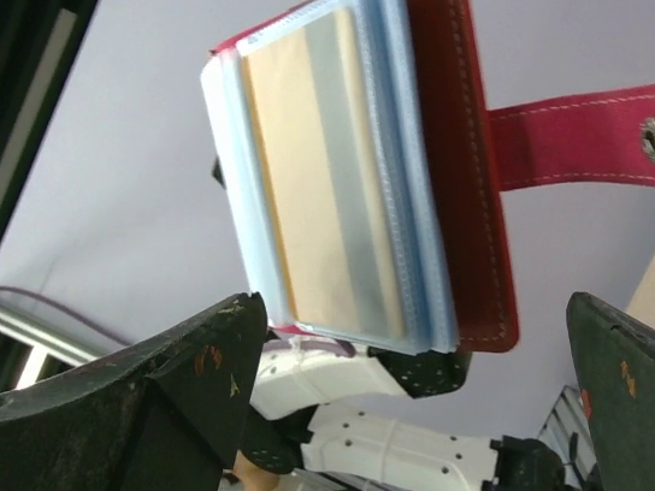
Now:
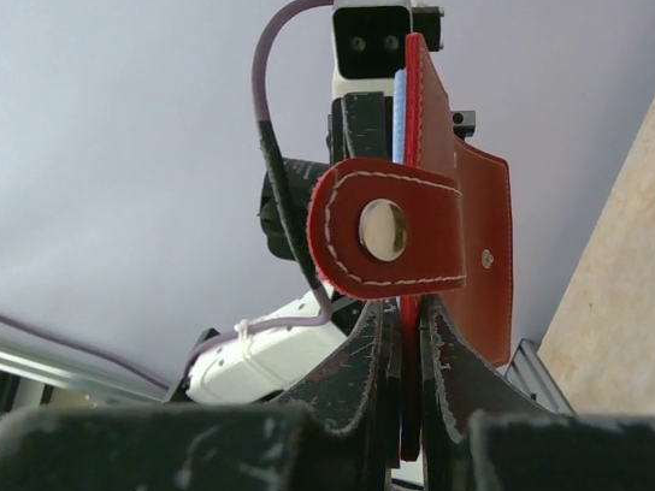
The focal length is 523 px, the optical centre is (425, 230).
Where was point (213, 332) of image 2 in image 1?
[272, 335]
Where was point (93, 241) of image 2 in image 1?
[167, 251]
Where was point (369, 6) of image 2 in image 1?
moved
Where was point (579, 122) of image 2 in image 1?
hidden
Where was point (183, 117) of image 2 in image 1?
hidden
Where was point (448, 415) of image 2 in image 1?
on the gripper
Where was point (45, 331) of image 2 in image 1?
[113, 332]
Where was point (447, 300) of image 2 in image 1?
moved
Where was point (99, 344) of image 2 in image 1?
hidden
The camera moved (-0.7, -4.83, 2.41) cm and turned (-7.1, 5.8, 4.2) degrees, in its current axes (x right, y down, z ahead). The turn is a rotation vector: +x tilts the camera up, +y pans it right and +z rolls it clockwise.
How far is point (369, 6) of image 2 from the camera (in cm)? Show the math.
Match in image 1: it moved, so can't triangulate
Depth ≈ 26.6 cm
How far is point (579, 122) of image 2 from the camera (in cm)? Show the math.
Match in image 1: hidden, so can't triangulate
Depth ≈ 77.6 cm
